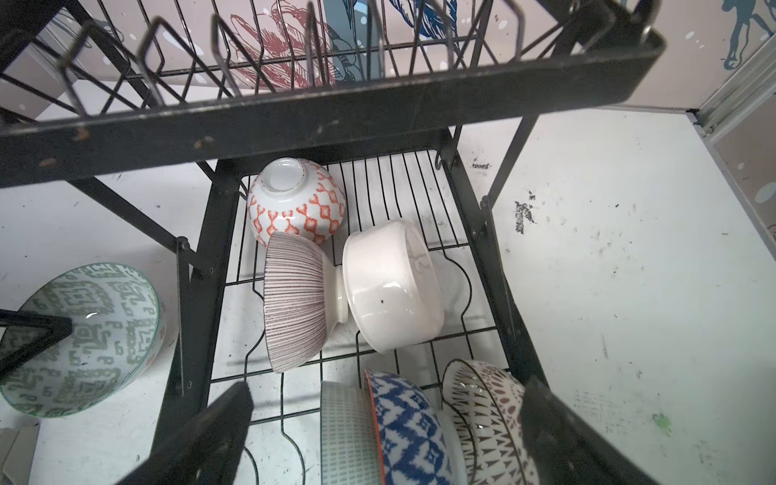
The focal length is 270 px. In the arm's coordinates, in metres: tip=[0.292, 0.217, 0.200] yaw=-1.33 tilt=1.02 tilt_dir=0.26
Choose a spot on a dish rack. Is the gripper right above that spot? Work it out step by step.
Dish rack: pixel (336, 113)
Spot straight below the gripper: (387, 404)
Offset right in the picture ≈ -0.013 m
Offset up in the picture ≈ 0.069 m
Picture right, in the arm's axes = (cos(yaw), sin(yaw)) = (cos(-1.33), sin(-1.33)) = (0.238, -0.971)
Picture up, in the arm's axes = (-sin(yaw), cos(yaw)) = (0.971, 0.238)
Move = offset right × picture right + offset up × picture up = -0.013 × (0.238, -0.971) + 0.069 × (0.971, 0.238) = (0.064, 0.029) m
New position = tip + move = (0.292, 0.217) + (0.064, 0.029) = (0.356, 0.246) m
Distance to move = √(0.064² + 0.029²) = 0.070 m
Lined up (within 0.02 m)? 0.070 ≥ 0.02, so no
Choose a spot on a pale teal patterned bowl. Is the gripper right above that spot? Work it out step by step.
Pale teal patterned bowl: pixel (80, 339)
Spot straight below the gripper: (387, 404)
Offset right in the picture ≈ -0.305 m
Offset up in the picture ≈ 0.056 m
Picture right, in the arm's axes = (cos(yaw), sin(yaw)) = (cos(-1.33), sin(-1.33)) = (0.238, -0.971)
Picture up, in the arm's axes = (-sin(yaw), cos(yaw)) = (0.971, 0.238)
Move = offset right × picture right + offset up × picture up = -0.305 × (0.238, -0.971) + 0.056 × (0.971, 0.238) = (-0.018, 0.309) m
New position = tip + move = (0.292, 0.217) + (-0.018, 0.309) = (0.274, 0.526) m
Distance to move = √((-0.018)² + 0.309²) = 0.310 m
Lined up (within 0.02 m)? 0.310 ≥ 0.02, so no
